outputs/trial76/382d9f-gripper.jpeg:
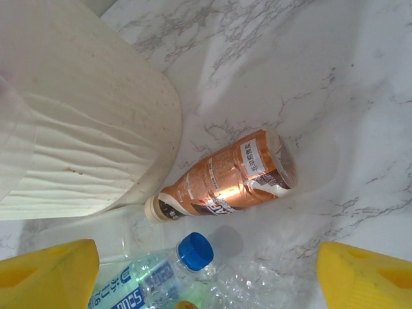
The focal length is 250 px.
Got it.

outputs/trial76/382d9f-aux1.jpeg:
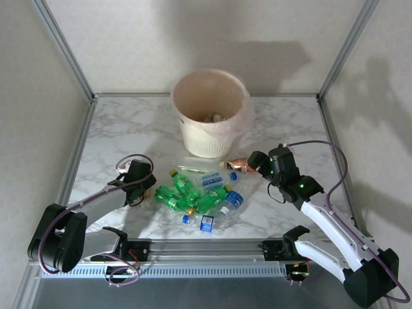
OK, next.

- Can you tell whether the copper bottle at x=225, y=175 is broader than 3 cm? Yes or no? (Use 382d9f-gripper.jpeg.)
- Yes
